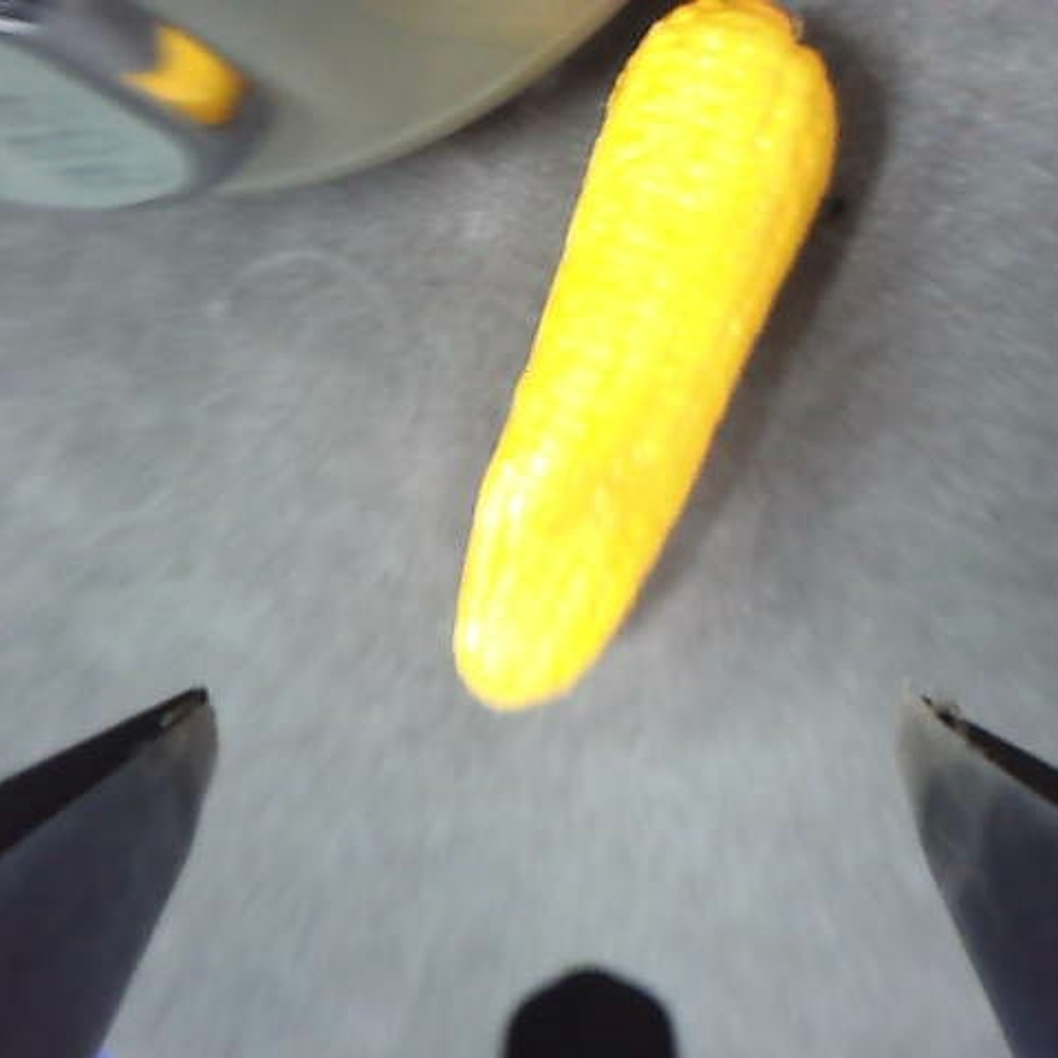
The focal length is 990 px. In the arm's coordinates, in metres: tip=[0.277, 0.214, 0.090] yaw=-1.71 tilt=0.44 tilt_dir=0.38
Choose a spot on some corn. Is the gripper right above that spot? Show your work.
Corn: at (715, 153)
Going straight down, the gripper lands at: (656, 651)
Error right in the picture ~ 0.014 m
Error up in the picture ~ 0.090 m
Picture right, in the arm's axes = (cos(yaw), sin(yaw)) = (cos(-1.71), sin(-1.71)) = (-0.139, -0.990)
Picture up, in the arm's axes = (-sin(yaw), cos(yaw)) = (0.990, -0.139)
Move = error right * picture right + error up * picture up = 0.014 * (-0.139, -0.990) + 0.090 * (0.990, -0.139) = (0.087, -0.026) m
Target = tip + move = (0.277, 0.214) + (0.087, -0.026) = (0.364, 0.188) m
Distance to move = sqrt(0.087**2 + (-0.026)**2) = 0.091 m
Lined up (within 0.02 m)? 0.091 >= 0.02, so no
